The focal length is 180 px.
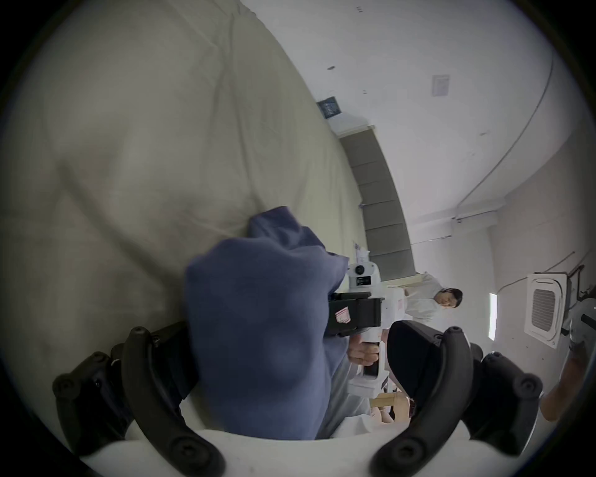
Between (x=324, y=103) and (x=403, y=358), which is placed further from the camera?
(x=324, y=103)

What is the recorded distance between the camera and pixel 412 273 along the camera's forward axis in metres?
0.92

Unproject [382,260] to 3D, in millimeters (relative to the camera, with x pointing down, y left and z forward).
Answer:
(128, -512, 988)

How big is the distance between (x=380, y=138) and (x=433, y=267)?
2.93 m

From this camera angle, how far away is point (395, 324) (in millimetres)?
81

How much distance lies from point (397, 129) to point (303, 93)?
1101 mm

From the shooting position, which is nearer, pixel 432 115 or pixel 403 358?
pixel 403 358

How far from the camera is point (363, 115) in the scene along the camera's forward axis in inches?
42.38

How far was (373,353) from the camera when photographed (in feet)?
0.71

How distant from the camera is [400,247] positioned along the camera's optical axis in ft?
3.17

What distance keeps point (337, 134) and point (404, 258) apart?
1080 millimetres

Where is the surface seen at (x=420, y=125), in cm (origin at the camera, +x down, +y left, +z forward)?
(-99.8, -107.5, 109.7)

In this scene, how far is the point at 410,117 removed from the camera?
3.370ft

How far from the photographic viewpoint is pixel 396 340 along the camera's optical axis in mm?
75

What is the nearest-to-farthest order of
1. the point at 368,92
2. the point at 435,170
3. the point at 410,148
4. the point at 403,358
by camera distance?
1. the point at 403,358
2. the point at 368,92
3. the point at 410,148
4. the point at 435,170

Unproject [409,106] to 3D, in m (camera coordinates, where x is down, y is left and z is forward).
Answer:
(-1.019, -0.853, 0.919)

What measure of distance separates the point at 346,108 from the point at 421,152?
1.05 metres

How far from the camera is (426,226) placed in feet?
9.91

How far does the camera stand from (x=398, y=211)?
1002mm

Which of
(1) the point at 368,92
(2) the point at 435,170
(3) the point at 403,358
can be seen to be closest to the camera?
(3) the point at 403,358

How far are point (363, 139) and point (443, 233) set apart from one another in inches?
121.79

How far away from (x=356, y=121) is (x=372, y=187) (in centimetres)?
57.9
